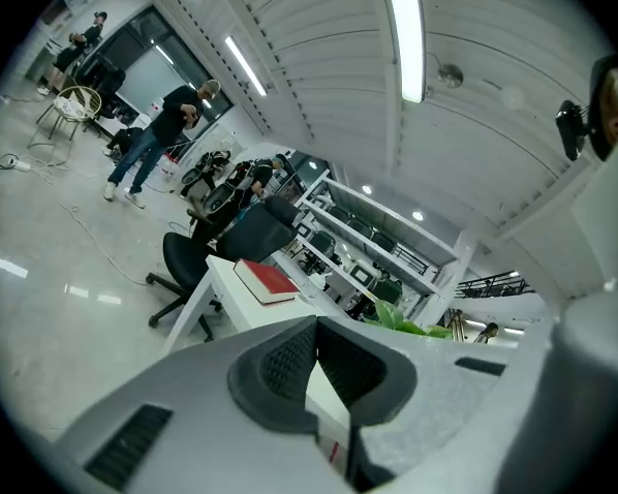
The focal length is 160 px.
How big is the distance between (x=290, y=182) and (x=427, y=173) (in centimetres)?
504.8

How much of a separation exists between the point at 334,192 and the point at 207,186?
3.065 m

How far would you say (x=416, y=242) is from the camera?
63.65 inches

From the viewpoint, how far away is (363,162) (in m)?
2.488

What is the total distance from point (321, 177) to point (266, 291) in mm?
1898

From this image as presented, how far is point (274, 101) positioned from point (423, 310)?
173.73 inches

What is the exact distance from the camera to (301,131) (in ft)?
9.076

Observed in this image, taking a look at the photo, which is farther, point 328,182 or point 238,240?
point 328,182

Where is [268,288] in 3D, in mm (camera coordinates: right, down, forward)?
(-122, 126, 453)

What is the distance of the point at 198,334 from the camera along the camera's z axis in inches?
36.31

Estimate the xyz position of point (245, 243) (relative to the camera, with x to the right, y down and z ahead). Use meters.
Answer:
(-0.479, -0.025, 1.132)

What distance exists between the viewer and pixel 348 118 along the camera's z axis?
1.891m

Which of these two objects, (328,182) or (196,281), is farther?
(328,182)

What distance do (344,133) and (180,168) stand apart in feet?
11.482

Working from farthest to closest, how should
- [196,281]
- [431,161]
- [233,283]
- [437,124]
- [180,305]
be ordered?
[431,161] > [437,124] > [180,305] > [196,281] > [233,283]

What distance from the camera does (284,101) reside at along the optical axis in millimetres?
2337

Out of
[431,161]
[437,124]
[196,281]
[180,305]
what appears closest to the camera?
[196,281]

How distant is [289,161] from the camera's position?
5.386m

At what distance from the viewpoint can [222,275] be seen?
1.381 feet

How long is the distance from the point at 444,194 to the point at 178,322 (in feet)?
10.010

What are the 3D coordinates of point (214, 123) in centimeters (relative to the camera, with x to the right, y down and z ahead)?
(-238.2, -304.5, 290.0)

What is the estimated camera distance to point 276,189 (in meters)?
5.570

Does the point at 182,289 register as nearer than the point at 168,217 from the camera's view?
Yes
